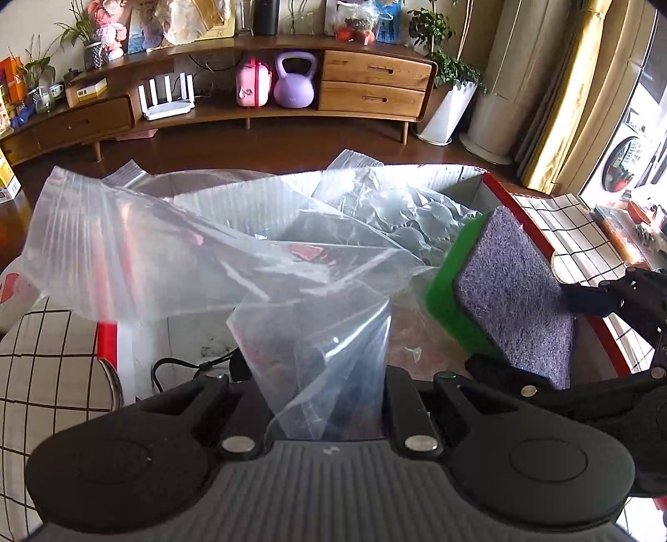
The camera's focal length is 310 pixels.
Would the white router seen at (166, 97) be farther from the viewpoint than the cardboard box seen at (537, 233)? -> Yep.
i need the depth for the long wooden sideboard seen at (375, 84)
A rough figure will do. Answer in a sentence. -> From the viewpoint of this photo, the long wooden sideboard seen at (375, 84) is 1.18m away.
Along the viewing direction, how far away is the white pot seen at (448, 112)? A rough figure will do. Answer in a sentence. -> Relative to the camera, the white pot seen at (448, 112) sits at a depth of 1.34m.
